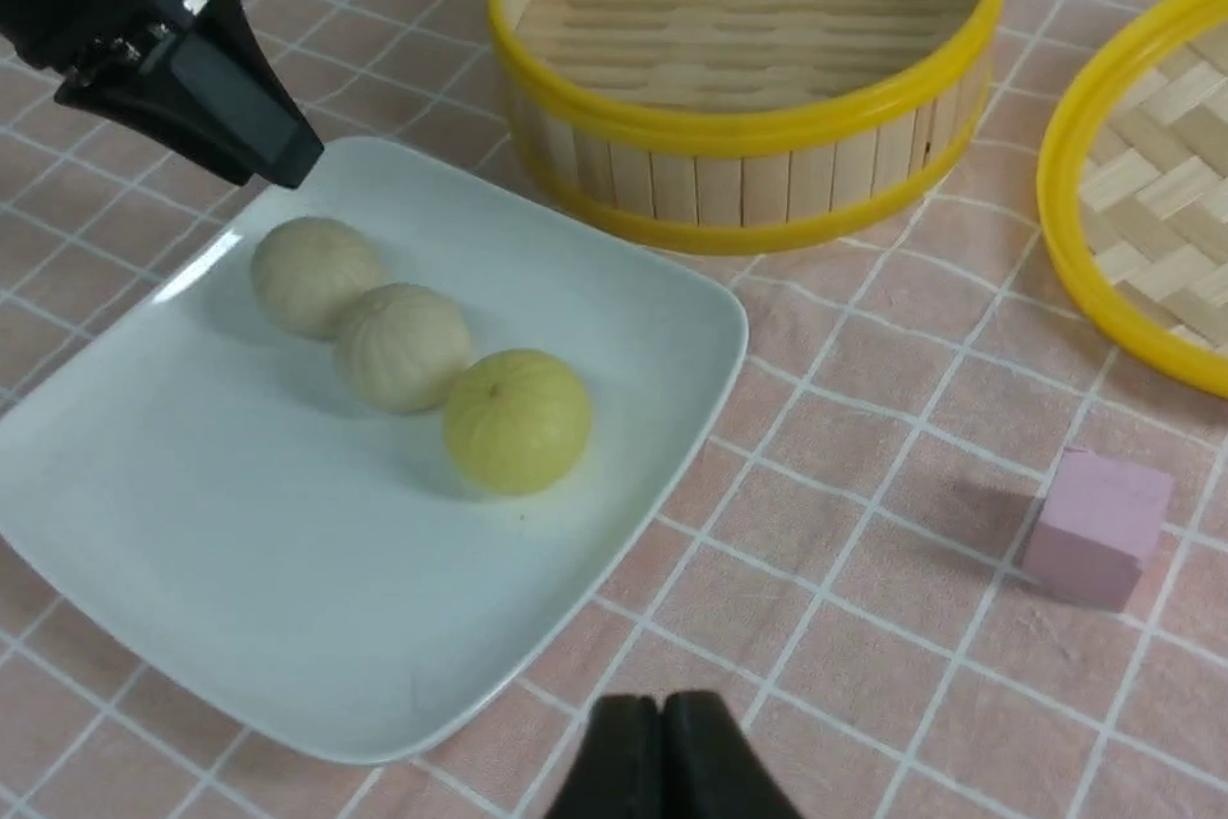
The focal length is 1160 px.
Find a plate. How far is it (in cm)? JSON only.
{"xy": [279, 575], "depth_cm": 42.2}
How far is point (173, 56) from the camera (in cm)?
38.9
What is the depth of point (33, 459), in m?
0.46
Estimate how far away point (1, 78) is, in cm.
63.3
